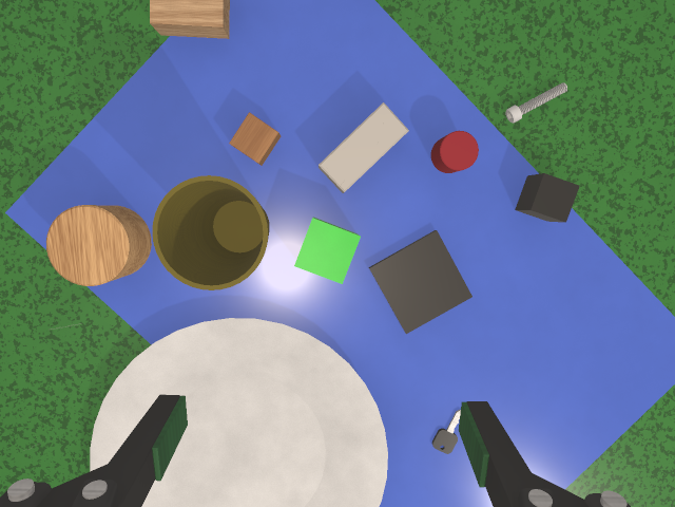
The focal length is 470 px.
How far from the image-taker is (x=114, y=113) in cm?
37.5

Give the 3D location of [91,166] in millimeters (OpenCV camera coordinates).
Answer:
(-198, -70, 378)

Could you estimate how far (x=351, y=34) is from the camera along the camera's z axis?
37.6 cm

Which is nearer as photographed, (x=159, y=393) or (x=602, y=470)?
(x=159, y=393)

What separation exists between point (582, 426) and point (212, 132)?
40.6 cm

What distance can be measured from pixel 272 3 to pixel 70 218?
22.4 cm

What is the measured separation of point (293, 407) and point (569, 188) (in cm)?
28.4

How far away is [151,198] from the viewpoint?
0.382 metres

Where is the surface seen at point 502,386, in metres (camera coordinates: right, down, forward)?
(0.144, 0.115, 0.409)

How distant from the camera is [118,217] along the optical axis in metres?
0.341

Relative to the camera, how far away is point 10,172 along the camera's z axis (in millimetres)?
377

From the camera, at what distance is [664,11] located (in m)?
0.383

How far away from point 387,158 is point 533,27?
158 millimetres

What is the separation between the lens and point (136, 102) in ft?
1.230

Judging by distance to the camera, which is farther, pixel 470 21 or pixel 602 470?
pixel 602 470

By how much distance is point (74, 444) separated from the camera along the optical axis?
1.314ft

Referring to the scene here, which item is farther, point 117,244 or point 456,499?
point 456,499
